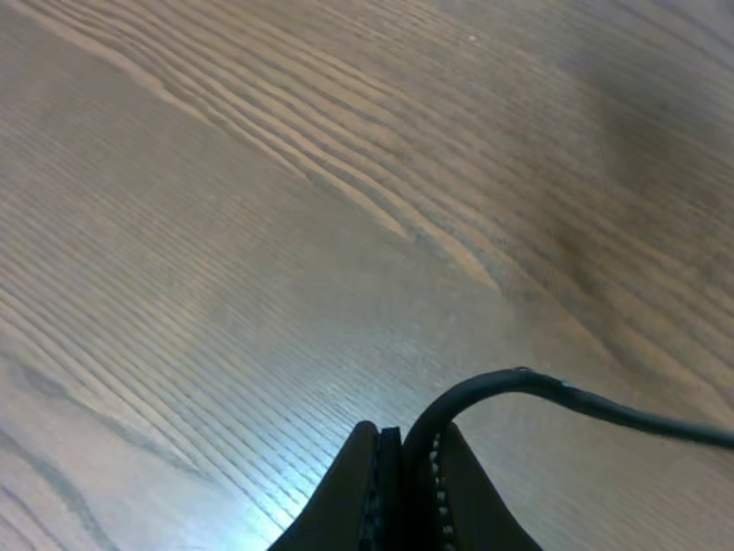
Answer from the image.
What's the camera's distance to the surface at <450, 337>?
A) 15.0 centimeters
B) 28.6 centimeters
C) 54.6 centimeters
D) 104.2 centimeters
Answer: B) 28.6 centimeters
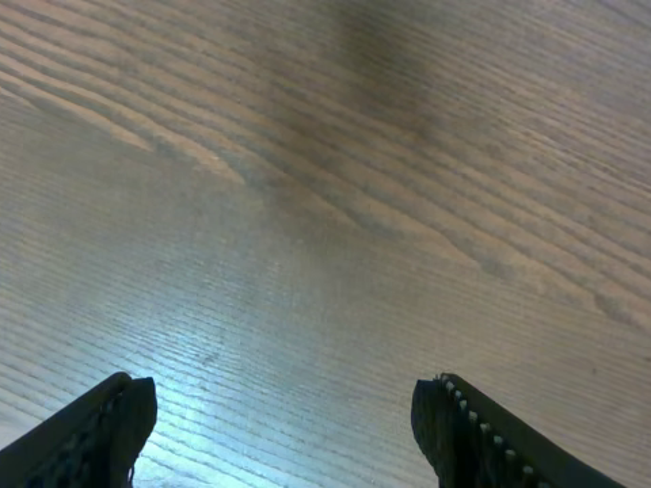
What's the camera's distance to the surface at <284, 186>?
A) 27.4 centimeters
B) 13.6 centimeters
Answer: A) 27.4 centimeters
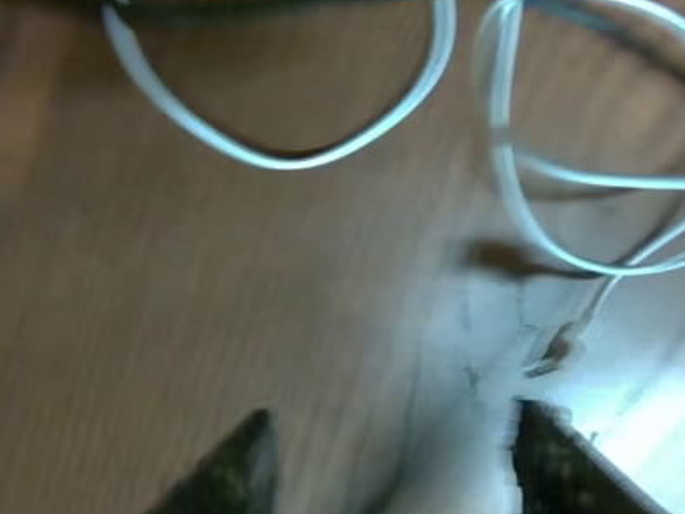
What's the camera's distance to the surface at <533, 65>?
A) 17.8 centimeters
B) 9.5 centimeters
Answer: A) 17.8 centimeters
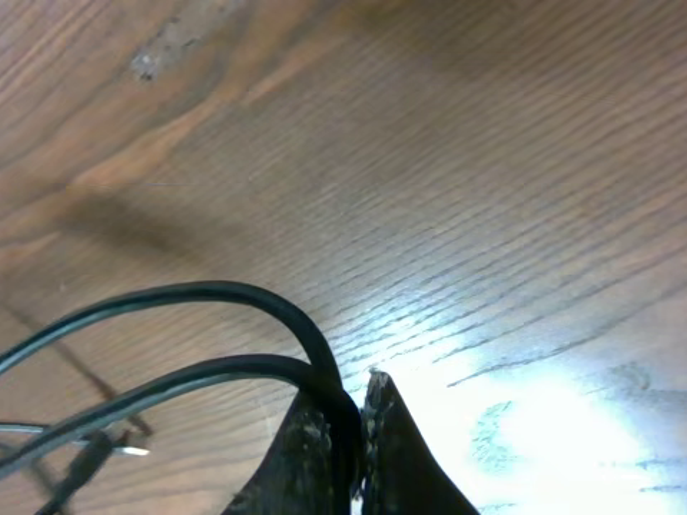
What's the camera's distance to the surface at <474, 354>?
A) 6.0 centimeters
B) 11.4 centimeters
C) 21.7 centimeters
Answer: C) 21.7 centimeters
